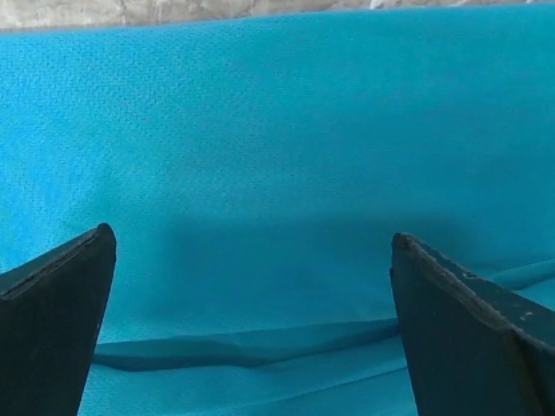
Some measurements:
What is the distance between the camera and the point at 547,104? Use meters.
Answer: 0.198 m
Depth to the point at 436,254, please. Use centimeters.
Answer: 12.7 cm
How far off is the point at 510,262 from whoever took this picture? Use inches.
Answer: 8.2 in
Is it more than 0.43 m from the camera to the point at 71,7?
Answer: no
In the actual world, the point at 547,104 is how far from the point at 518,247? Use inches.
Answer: 2.2 in
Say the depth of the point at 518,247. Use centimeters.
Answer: 20.9 cm
